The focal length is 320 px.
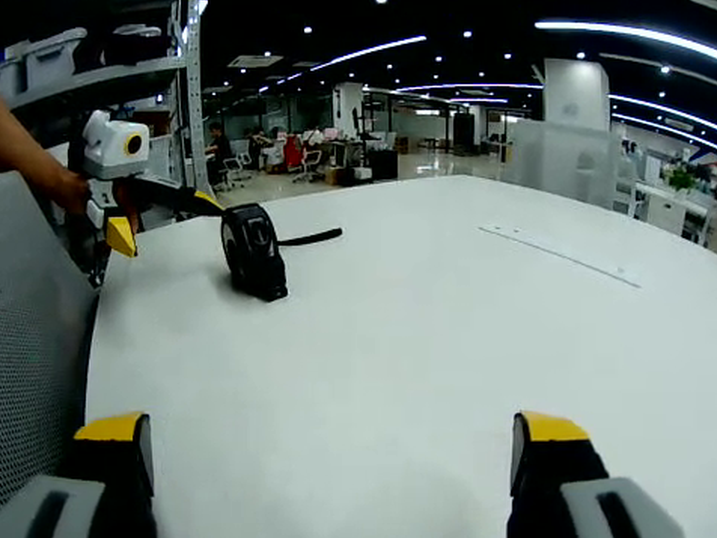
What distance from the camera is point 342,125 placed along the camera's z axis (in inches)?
222.31

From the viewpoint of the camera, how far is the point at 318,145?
16.905 ft

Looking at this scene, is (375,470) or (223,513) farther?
(375,470)

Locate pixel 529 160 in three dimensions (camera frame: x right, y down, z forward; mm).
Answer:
(655, -407, 1036)

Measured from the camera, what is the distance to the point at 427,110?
560.1 centimetres

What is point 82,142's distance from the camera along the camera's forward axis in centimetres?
23.5

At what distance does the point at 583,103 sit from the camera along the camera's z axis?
12.633 feet

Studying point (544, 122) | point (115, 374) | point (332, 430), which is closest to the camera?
point (332, 430)

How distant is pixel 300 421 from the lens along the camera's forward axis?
177 millimetres

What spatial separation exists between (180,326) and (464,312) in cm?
27.0

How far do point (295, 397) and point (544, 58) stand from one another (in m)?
6.696

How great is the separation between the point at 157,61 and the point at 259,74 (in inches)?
221.74

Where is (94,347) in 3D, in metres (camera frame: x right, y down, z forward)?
(-0.250, 0.076, 0.220)

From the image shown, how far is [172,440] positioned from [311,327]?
15.0cm

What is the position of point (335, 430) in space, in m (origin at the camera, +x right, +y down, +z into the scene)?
(-0.013, 0.096, 0.172)

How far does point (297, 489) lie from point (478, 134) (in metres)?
6.638

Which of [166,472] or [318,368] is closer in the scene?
[166,472]

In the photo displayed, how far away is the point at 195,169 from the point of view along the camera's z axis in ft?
3.270

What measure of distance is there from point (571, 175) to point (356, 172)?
4109mm

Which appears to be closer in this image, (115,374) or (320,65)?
(115,374)

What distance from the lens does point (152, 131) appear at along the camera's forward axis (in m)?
1.046

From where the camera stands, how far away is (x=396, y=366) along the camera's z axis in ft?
0.736

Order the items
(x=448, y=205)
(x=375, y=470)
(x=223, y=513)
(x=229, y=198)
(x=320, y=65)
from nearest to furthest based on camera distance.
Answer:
(x=223, y=513) < (x=375, y=470) < (x=448, y=205) < (x=229, y=198) < (x=320, y=65)
